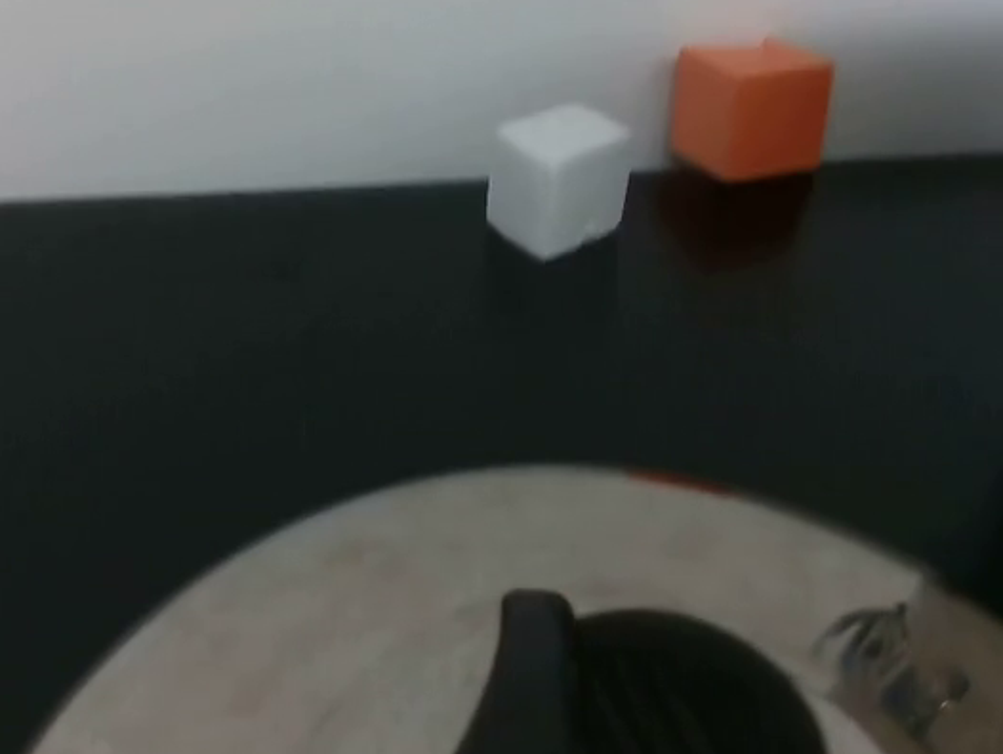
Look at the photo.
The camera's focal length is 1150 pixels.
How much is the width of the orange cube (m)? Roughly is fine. 0.05
